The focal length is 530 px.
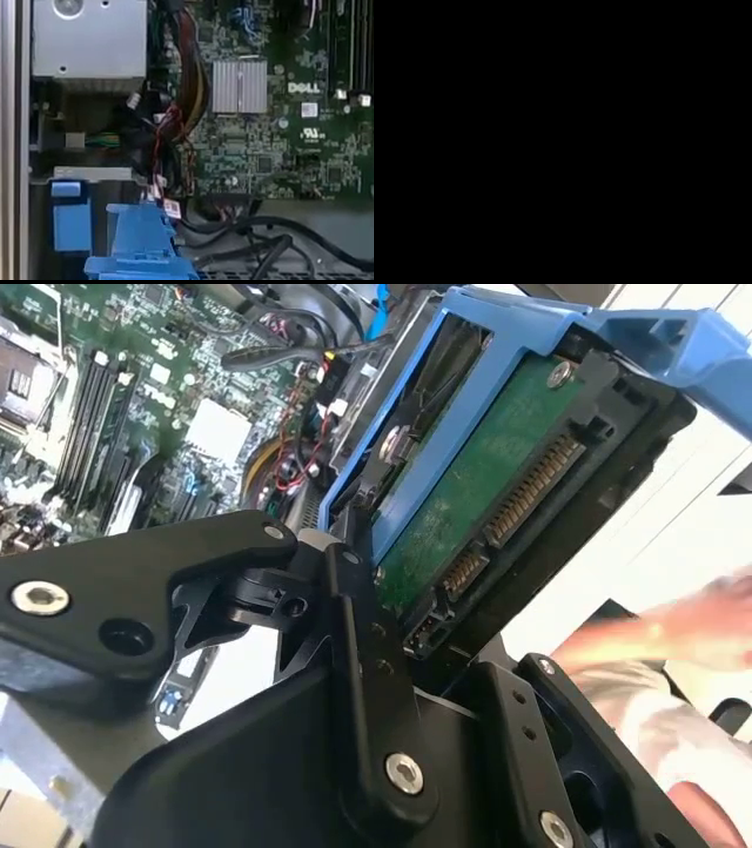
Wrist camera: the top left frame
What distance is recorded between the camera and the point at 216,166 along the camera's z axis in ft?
1.476

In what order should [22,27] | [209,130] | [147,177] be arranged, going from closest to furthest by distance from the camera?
[22,27], [147,177], [209,130]

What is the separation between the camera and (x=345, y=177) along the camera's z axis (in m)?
0.471

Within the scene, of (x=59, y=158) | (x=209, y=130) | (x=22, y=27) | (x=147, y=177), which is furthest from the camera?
(x=209, y=130)

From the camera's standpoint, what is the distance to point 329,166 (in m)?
0.468

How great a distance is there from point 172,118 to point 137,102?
0.047 m

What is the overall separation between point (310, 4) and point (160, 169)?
0.155 meters

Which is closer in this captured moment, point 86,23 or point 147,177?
point 86,23

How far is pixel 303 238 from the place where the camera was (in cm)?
47.6

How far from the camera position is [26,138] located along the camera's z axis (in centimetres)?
27.5

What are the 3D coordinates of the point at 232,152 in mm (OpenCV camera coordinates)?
(36, 10, 452)

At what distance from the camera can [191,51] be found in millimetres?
375

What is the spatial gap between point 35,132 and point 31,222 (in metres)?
0.057

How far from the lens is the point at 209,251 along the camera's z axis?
1.499 ft

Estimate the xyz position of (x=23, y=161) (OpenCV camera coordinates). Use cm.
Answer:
(-8.8, 1.1, 27.7)

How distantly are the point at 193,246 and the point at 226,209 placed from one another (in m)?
0.041

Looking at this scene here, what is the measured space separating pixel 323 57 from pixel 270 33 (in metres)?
0.048

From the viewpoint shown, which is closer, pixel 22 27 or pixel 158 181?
pixel 22 27

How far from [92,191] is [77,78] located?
6.7 cm

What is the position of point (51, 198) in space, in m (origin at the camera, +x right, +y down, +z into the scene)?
(-0.077, 0.034, 0.295)

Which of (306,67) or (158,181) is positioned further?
(306,67)

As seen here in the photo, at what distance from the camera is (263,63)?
1.476 ft

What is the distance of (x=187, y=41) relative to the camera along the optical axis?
374 millimetres
